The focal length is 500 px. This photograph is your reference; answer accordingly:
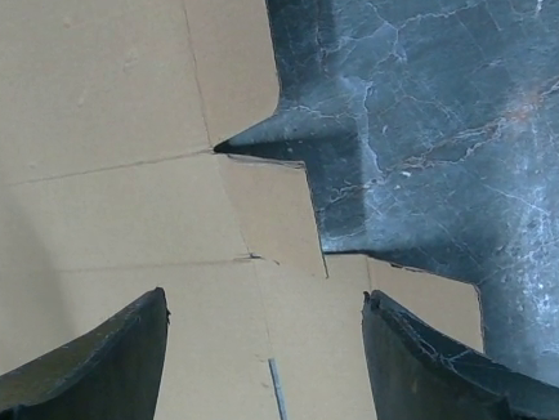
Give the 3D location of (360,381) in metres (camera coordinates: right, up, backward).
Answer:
(0.043, -0.091, -0.261)

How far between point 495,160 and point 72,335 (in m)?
0.274

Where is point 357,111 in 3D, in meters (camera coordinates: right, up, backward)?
(0.034, 0.043, -0.225)

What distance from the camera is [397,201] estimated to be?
0.229 meters

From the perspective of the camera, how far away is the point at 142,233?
28.1 centimetres

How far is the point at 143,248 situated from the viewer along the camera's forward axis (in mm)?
284

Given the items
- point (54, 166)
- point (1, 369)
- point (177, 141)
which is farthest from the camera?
point (1, 369)

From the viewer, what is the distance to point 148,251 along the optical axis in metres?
0.283

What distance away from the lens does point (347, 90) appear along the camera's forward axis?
224 mm

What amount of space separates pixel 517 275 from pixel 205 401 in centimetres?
19.3

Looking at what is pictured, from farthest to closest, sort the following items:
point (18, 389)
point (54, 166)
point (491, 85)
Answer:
point (54, 166) → point (491, 85) → point (18, 389)

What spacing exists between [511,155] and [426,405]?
0.485 feet

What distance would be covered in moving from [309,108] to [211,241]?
87 mm

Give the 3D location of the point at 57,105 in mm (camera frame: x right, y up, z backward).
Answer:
(-121, 57, -275)

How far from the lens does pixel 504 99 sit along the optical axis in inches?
8.04

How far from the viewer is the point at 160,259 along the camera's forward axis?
0.926ft

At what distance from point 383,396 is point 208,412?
209 millimetres

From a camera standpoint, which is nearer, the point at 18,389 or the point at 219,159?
the point at 18,389

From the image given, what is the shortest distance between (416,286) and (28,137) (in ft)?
0.749

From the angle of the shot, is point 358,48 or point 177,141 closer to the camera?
point 358,48

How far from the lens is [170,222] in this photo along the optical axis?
0.892 feet

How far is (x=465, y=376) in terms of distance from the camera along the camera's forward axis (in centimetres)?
8.3

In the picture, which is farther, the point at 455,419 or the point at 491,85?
the point at 491,85
